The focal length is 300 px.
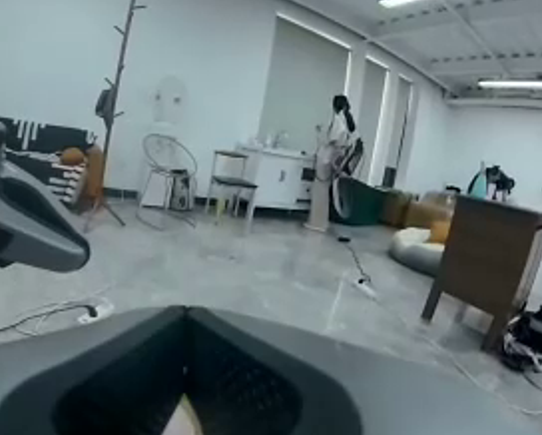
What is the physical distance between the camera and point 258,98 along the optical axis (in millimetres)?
3452

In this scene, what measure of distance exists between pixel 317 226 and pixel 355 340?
7.076ft

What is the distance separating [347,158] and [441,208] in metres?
1.74

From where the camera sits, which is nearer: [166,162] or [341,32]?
[166,162]

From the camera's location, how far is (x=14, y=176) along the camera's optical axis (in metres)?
0.18

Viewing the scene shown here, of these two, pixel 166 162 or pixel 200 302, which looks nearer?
pixel 200 302

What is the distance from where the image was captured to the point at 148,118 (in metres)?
2.78

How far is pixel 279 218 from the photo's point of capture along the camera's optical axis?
12.342ft

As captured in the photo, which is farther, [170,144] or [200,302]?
[170,144]

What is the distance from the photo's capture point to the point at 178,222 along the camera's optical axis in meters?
2.63

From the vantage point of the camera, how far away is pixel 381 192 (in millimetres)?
4391

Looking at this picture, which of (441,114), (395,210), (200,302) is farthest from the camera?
(441,114)

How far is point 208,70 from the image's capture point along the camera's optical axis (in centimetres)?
298.6

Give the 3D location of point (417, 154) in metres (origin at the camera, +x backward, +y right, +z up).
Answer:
(-5.593, 2.796, 1.091)

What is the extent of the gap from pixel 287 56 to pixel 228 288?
3116mm

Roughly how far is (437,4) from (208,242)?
3.84 meters

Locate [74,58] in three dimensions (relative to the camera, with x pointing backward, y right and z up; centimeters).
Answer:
(-217.6, -182.9, 150.0)

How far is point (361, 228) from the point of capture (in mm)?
4175

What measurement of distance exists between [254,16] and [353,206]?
8.799 feet

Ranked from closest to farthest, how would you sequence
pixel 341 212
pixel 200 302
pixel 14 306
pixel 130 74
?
pixel 14 306 → pixel 200 302 → pixel 130 74 → pixel 341 212

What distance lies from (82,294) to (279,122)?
10.441 feet

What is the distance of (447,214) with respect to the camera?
4023mm

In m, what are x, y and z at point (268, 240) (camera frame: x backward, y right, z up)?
(-2.768, -0.024, -0.207)
